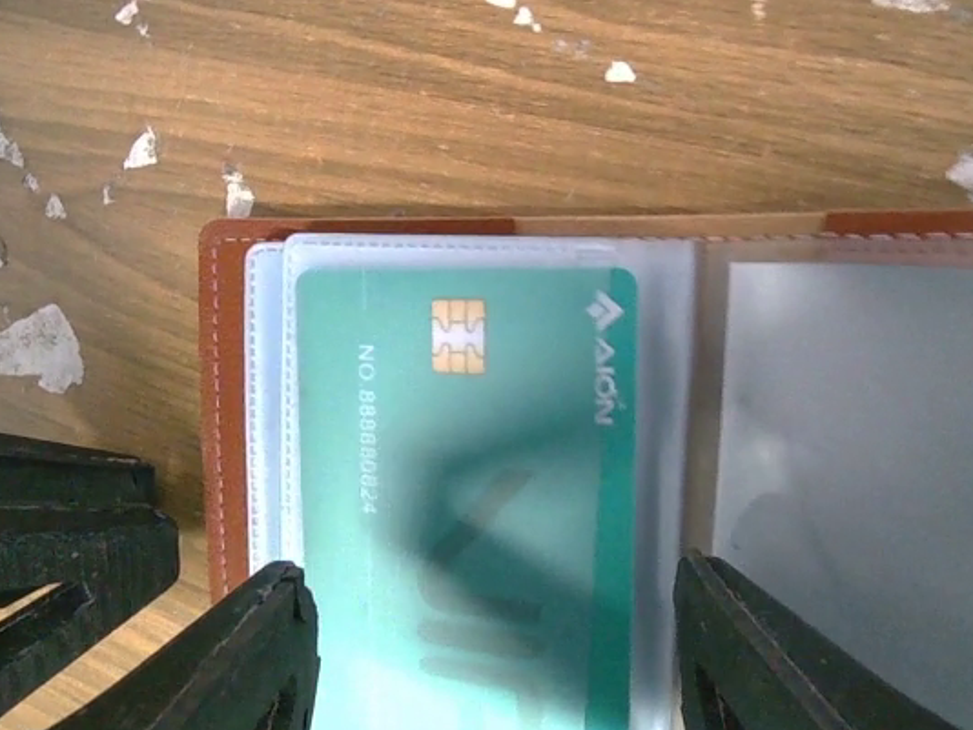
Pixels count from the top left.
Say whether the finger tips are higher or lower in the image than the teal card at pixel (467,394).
lower
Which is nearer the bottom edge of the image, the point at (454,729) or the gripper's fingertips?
the point at (454,729)
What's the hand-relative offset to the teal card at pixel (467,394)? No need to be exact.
0.00 meters to the left, then 0.02 meters up, then 0.02 meters forward
